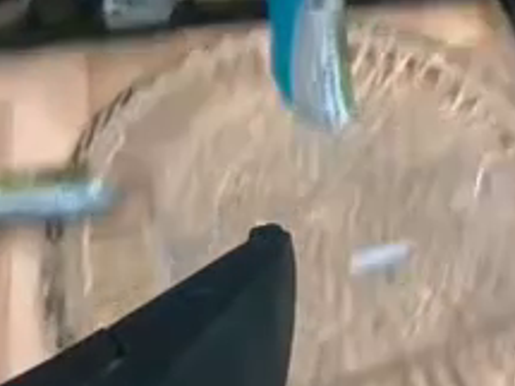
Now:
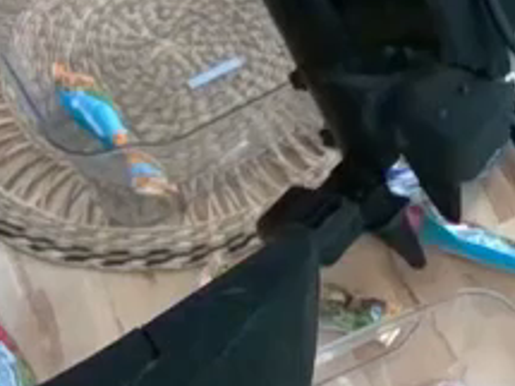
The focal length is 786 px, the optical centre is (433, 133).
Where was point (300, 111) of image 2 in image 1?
[454, 333]
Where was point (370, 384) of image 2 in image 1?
out of view
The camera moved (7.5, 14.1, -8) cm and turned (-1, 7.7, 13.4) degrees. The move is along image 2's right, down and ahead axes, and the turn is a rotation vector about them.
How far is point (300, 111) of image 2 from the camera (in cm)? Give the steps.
In image 1: (454, 333)
Lens distortion: small
Corrected for the turn = (454, 333) rotated by (1, -7.7, -13.4) degrees = (393, 321)
Shift in y = 321 − 111 = 210 px
Pixels from centre = 321 − 133 = 188 px
Depth = (focal length × move down − pixels from centre × move ahead) ÷ shift = (786 × 14.1 − 188 × (-8)) ÷ 210 = (11082.6 − (-1504)) ÷ 210 = 12586.6 ÷ 210 = 59.9 cm
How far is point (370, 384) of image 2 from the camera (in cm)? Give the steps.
In image 1: out of view, so can't triangulate
Depth ≈ 48.6 cm
